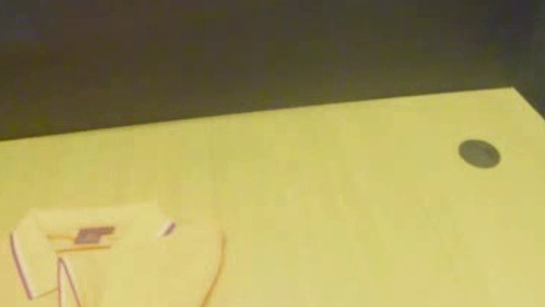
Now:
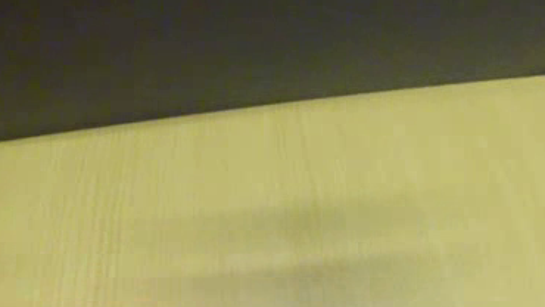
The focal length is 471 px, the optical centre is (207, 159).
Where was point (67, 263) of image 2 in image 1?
[110, 180]
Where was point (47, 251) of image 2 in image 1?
[99, 176]
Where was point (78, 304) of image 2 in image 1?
[116, 198]
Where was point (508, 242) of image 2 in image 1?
[366, 170]
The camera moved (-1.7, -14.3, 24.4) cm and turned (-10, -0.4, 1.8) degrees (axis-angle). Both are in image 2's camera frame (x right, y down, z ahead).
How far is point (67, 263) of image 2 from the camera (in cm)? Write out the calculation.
Match in image 1: (110, 180)
Lens distortion: too large to triangulate
Estimated depth ≈ 30.3 cm
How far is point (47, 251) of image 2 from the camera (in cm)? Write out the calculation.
Match in image 1: (99, 176)
Lens distortion: too large to triangulate
Estimated depth ≈ 31.0 cm
